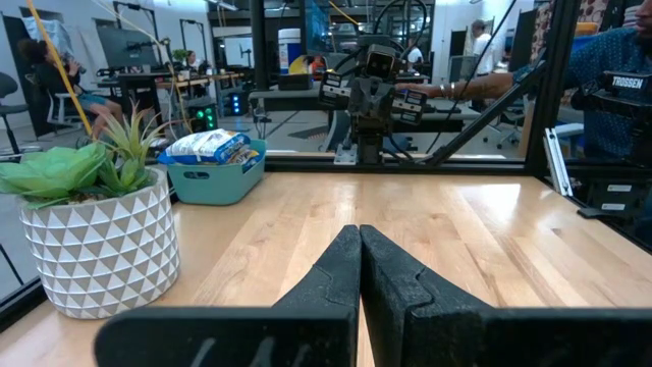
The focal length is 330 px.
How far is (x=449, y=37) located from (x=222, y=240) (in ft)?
14.349

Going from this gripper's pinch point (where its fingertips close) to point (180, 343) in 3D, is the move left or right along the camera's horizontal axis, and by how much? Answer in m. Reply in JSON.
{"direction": "left", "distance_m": 0.026}

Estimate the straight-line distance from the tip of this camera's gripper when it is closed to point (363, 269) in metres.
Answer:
0.023

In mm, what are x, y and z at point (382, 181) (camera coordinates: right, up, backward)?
(114, 10, -701)

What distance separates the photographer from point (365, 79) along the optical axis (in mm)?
568

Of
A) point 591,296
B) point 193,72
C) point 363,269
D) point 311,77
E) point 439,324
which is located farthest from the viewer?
point 193,72

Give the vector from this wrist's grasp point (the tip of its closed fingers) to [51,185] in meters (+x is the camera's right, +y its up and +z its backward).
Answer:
(-0.253, 0.021, -0.176)

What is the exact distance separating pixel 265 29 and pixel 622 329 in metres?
1.232

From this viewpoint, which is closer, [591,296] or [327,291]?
[327,291]

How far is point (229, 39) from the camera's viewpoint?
4.680m

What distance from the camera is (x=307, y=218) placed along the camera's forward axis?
54.1cm

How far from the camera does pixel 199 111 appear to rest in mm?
4690

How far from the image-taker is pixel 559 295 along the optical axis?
353 millimetres

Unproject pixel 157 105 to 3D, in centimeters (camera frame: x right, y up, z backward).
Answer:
(-216.2, 102.8, -414.7)

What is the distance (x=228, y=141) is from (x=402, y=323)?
577 mm

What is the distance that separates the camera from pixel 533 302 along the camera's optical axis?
34.3 cm

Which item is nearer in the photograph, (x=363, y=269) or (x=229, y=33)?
(x=363, y=269)

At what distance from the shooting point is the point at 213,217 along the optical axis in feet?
1.806

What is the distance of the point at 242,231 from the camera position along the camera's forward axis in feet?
1.649

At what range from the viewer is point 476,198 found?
0.610m

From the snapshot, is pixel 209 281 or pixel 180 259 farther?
pixel 180 259

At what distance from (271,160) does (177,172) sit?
0.268 meters

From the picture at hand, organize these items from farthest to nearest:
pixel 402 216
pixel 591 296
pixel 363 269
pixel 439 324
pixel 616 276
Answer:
pixel 402 216
pixel 616 276
pixel 591 296
pixel 363 269
pixel 439 324

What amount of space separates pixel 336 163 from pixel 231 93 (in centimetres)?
448.6

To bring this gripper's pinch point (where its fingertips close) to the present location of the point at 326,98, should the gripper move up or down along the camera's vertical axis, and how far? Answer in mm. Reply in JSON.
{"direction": "up", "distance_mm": 173}

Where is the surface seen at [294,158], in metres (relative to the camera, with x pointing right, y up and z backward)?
(-0.082, 0.069, -0.809)

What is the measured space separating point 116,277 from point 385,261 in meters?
0.332
